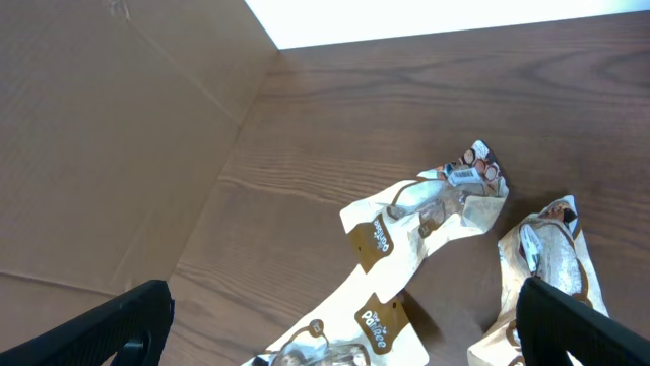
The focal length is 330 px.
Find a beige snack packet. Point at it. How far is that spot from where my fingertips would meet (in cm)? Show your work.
Where the fingertips would meet: pixel (324, 300), depth ≈ 9.5 cm
Beige snack packet: pixel (437, 208), depth ≈ 41.6 cm
Forward = object depth - fingertip depth = 41.6 - 9.5 = 32.1 cm
Right of the fingertips ≈ 13.9 cm
Down from the fingertips ≈ -0.2 cm
Straight-line distance = √(forward² + right² + down²) = √(32.1² + 13.9² + (-0.2)²) = 35.0 cm
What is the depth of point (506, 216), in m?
0.410
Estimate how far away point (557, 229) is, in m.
0.348
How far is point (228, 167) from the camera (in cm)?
67.6
